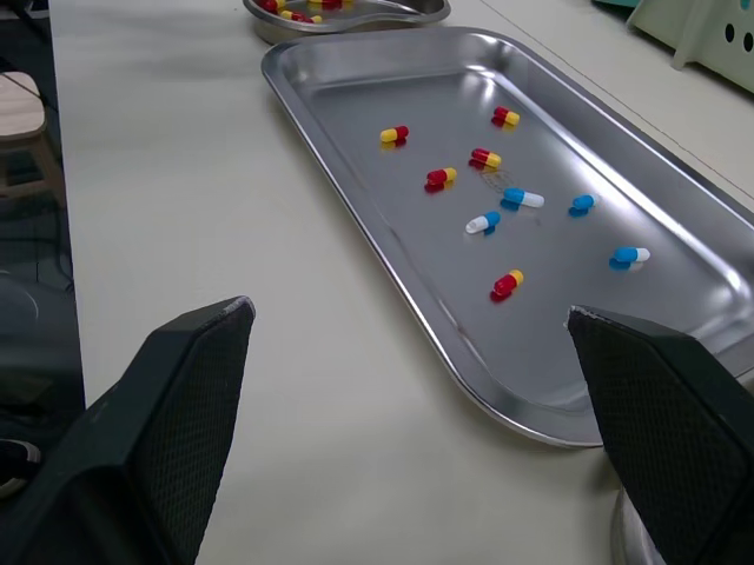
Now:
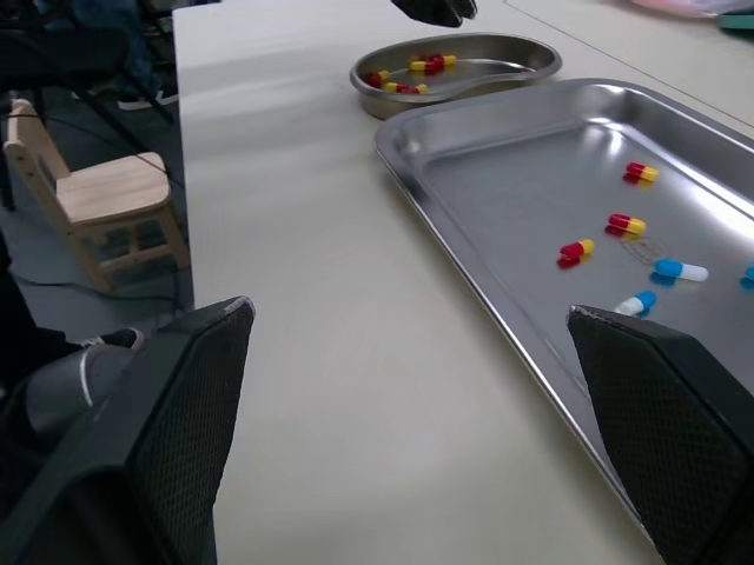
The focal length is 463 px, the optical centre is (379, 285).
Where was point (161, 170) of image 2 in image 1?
[35, 94]
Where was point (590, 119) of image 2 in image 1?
[469, 66]
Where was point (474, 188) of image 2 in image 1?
[357, 119]
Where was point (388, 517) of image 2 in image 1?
[254, 386]
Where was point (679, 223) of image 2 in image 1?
[529, 160]
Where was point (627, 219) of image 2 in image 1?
[486, 154]
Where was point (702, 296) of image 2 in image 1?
[537, 219]
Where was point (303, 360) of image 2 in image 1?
[182, 262]
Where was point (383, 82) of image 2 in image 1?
[279, 10]
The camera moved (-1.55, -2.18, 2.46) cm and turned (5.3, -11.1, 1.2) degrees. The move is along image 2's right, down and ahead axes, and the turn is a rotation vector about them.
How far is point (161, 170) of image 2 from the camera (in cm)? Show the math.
Match in image 1: (35, 94)
Lens distortion: small
With the camera's turn undone = (35, 94) rotated by (-5.3, 11.1, -1.2) degrees = (163, 165)
Disparity in y = 165 − 170 = -5 px, too small to triangulate
Estimated depth ≈ 125.3 cm
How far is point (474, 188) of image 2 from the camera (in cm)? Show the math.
Match in image 1: (357, 119)
Lens distortion: small
With the camera's turn undone = (357, 119) rotated by (-5.3, 11.1, -1.2) degrees = (444, 164)
Disparity in x = 444 − 474 = -30 px
Pixels from centre = 444 − 379 = 65 px
Depth = (focal length × move right − pixels from centre × move ahead) ÷ disparity = (463 × (-1.55) − 65 × 2.46) ÷ (-30) = (-717.65 − 159.9) ÷ (-30) = -877.55 ÷ (-30) = 29.3 cm
